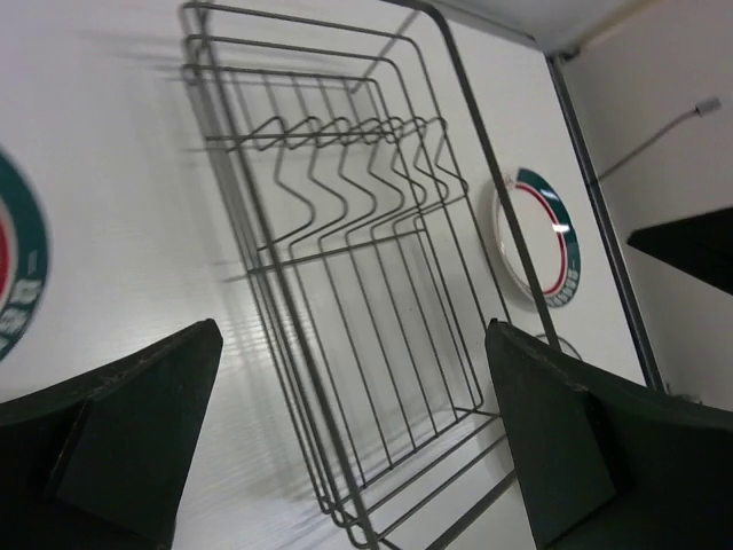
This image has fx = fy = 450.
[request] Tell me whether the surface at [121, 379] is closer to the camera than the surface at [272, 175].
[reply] Yes
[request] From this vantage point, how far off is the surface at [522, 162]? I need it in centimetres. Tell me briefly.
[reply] Somewhere near 66.9 cm.
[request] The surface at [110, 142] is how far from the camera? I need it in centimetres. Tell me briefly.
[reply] 32.1 cm, roughly.
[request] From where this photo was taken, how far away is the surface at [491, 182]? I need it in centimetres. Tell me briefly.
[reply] Roughly 60.5 cm.
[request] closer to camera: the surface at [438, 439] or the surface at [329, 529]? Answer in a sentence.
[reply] The surface at [329, 529] is in front.
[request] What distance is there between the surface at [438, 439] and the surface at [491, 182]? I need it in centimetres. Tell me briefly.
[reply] Just about 34.4 cm.
